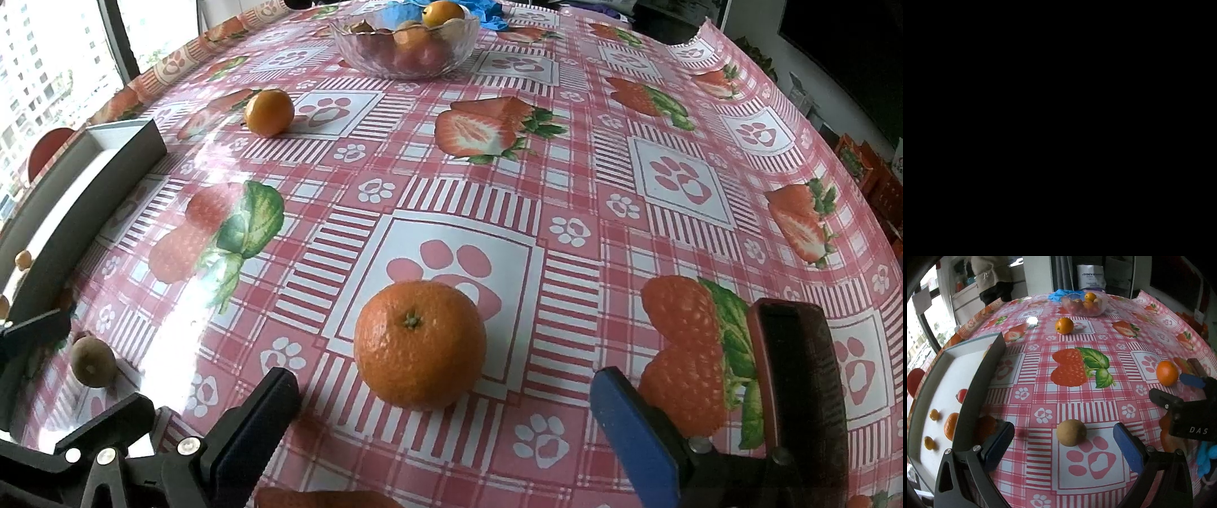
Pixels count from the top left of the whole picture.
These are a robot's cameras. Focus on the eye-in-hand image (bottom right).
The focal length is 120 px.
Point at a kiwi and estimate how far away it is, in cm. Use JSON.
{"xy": [1072, 433], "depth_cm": 9.2}
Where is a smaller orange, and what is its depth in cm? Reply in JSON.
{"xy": [1064, 326], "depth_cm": 19.2}
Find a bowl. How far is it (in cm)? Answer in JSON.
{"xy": [1084, 305], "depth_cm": 22.4}
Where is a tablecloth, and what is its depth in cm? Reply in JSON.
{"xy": [1101, 348], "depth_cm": 18.4}
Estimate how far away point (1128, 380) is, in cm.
14.5
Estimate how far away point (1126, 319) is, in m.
0.265
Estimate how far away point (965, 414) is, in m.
0.097
